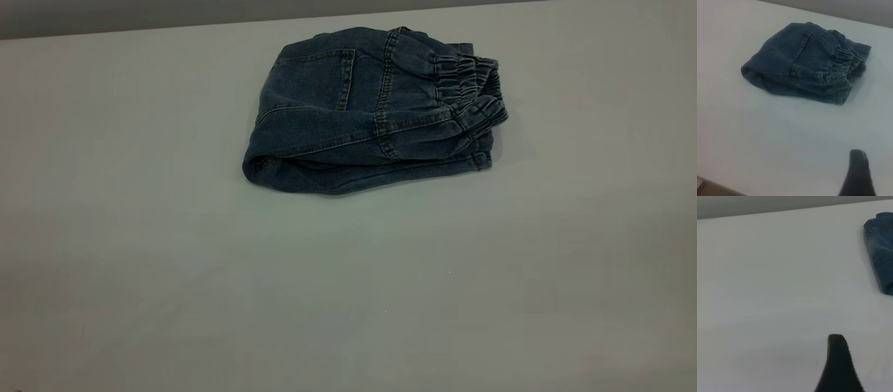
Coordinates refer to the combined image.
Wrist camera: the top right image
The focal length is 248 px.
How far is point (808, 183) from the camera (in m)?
0.450
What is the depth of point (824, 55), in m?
0.584
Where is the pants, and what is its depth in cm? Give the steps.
Pixel: (798, 65)
Edges: (761, 48), (858, 79)
Size in the image = sqrt((858 - 761)**2 + (79 - 48)**2) = 102 px
Real size ~ 25.3 cm
Depth = focal length * real size / size in the image = 248 * 25.3 / 102 = 61.5 cm
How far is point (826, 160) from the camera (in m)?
0.478
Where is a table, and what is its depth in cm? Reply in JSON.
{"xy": [778, 143], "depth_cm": 50.3}
